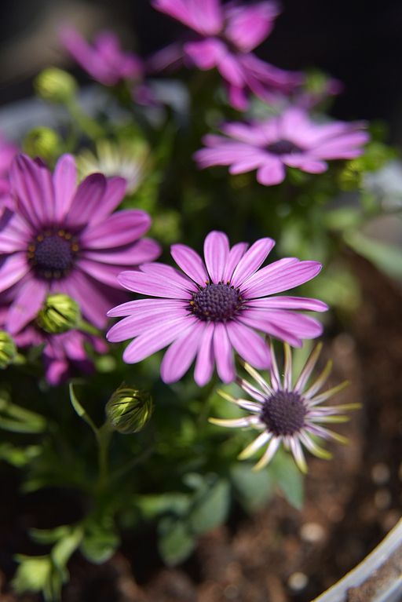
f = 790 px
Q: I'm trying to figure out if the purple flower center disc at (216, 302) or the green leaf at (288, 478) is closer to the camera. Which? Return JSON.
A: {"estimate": "purple flower center disc"}
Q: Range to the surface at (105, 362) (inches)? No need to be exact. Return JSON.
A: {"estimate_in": 10}
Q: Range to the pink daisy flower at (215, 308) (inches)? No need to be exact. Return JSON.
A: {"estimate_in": 8}
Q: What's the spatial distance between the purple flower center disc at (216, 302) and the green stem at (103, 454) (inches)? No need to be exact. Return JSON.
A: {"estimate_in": 2}
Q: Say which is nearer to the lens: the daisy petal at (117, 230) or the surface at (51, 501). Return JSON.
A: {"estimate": "daisy petal at (117, 230)"}
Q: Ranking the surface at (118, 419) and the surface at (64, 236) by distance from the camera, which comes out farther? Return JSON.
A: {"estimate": "surface at (64, 236)"}
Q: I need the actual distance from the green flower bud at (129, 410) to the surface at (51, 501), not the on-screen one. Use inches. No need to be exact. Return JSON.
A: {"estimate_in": 4}
